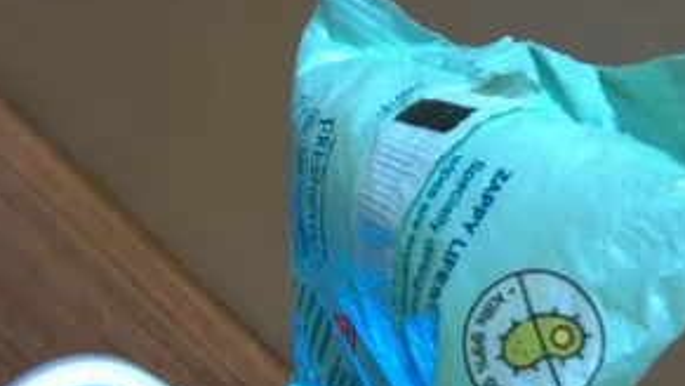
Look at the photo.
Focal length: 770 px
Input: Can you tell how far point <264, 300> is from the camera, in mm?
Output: 325 millimeters
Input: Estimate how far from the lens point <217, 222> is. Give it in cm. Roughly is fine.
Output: 31 centimeters
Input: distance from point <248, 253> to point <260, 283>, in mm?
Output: 15 millimeters
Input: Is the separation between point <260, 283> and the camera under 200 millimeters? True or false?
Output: False
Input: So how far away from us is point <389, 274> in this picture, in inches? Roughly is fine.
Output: 3 inches
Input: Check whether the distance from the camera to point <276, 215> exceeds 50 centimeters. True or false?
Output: False
